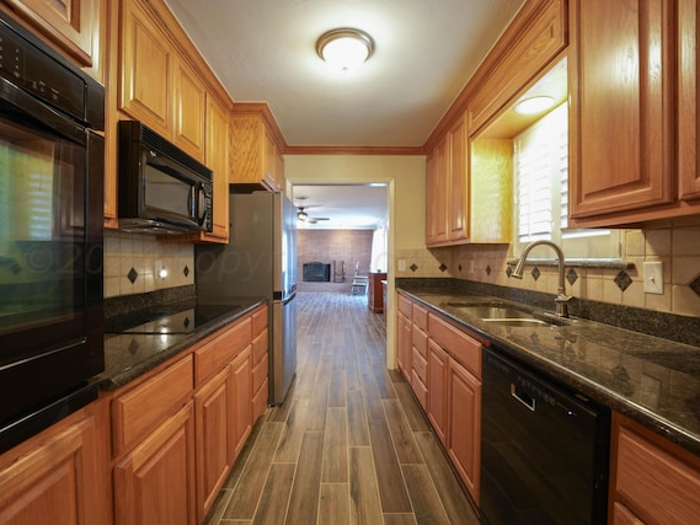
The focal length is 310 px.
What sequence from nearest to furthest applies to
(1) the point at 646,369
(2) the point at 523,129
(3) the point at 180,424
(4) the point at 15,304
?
1. (4) the point at 15,304
2. (1) the point at 646,369
3. (3) the point at 180,424
4. (2) the point at 523,129

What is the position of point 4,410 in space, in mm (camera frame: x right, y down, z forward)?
(-618, 264, 533)

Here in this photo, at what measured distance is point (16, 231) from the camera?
583 millimetres

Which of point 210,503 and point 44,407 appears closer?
point 44,407

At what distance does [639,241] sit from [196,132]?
88.7 inches

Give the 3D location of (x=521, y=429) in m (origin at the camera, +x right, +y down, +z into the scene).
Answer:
(0.58, 0.57, 1.07)

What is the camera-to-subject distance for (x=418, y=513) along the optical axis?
1.45 metres

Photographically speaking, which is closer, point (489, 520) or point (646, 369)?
point (646, 369)

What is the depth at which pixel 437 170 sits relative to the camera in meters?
2.93

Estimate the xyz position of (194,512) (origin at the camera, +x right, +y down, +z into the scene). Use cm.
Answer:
(-61, 98, 119)

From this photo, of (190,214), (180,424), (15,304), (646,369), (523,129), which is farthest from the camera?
(523,129)

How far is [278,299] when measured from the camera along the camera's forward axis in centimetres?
242

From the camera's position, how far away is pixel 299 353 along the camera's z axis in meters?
3.82

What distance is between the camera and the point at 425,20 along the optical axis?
1.55 m

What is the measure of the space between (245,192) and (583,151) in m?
2.27

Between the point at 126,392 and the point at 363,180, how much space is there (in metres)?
2.84

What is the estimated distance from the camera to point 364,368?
3.35m

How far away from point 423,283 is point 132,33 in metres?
2.87

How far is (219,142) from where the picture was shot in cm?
215

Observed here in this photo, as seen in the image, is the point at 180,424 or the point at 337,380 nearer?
the point at 180,424

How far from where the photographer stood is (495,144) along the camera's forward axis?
230 centimetres

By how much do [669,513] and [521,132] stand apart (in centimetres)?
216

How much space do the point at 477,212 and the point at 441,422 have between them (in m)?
1.44
